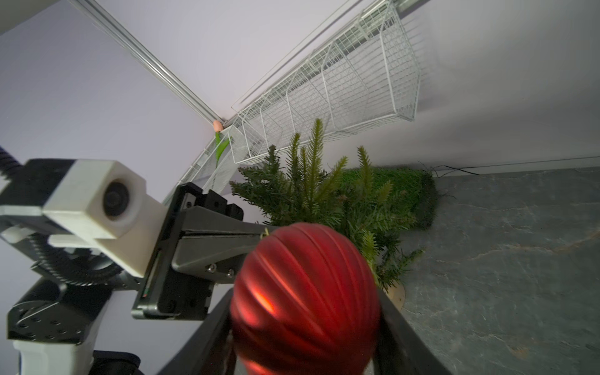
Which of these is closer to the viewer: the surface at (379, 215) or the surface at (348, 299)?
the surface at (348, 299)
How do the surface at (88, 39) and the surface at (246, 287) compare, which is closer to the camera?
the surface at (246, 287)
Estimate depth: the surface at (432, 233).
46.1 centimetres
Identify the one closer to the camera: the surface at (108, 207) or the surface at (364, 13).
the surface at (108, 207)
